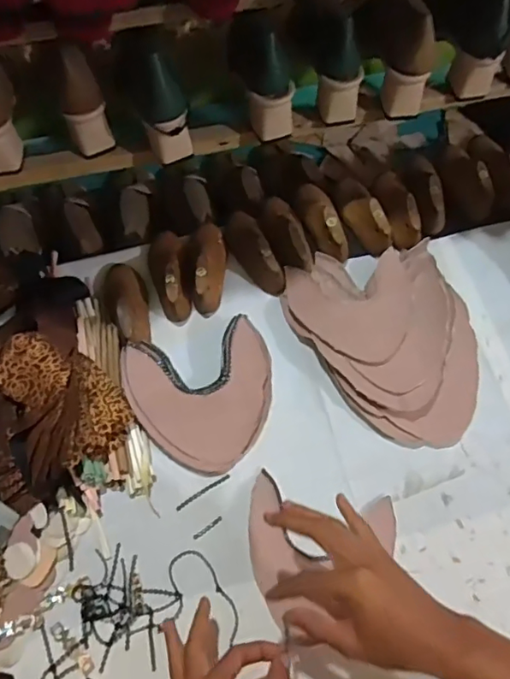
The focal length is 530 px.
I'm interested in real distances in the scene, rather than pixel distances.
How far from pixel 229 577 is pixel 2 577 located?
248 millimetres

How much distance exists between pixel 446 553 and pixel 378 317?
0.934 ft

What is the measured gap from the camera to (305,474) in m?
0.627

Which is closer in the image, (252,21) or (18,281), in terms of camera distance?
(252,21)

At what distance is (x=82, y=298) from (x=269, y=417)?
0.953ft

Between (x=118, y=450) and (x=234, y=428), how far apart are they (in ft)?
0.451

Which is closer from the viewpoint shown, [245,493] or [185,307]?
[245,493]

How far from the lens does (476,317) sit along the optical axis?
0.714 metres

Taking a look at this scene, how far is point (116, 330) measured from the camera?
678 millimetres

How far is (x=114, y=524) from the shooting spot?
0.608 meters

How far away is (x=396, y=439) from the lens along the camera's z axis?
2.085ft

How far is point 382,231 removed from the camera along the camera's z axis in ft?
2.313

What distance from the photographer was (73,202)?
867 millimetres

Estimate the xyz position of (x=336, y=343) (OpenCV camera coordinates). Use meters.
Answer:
(0.103, 0.005, 0.668)

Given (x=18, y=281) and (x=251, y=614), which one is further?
(x=18, y=281)

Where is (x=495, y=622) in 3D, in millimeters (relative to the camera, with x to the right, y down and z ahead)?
(254, 300, 561)

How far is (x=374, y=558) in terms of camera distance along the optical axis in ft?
1.433

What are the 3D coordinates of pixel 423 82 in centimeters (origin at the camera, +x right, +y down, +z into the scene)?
(21.0, -32.1, 66.3)

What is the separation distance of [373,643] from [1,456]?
1.396 ft

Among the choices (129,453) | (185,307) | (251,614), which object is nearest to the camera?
(251,614)

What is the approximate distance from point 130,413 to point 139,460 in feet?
0.184

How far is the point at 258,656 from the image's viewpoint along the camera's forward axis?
1.509ft

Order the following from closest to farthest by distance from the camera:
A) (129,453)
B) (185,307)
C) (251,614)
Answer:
(251,614) → (129,453) → (185,307)
